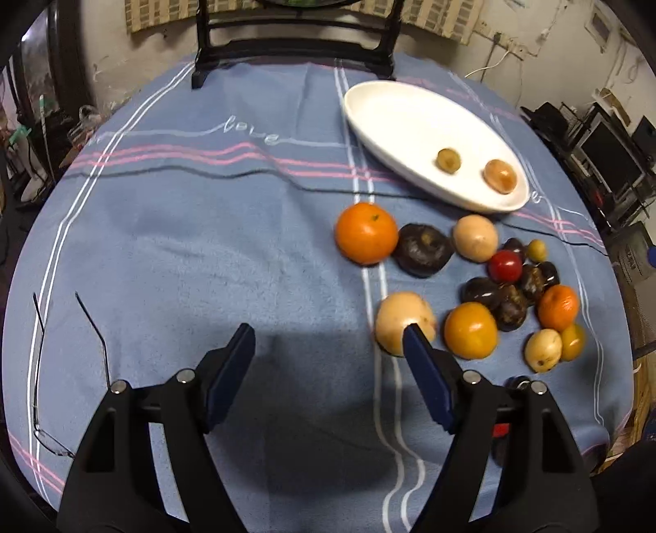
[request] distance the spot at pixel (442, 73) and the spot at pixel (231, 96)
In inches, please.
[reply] 20.3
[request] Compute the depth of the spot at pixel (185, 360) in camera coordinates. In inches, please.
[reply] 5.1
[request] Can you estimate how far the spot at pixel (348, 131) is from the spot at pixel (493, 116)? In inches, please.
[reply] 14.7
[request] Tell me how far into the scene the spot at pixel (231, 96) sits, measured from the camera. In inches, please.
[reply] 11.1
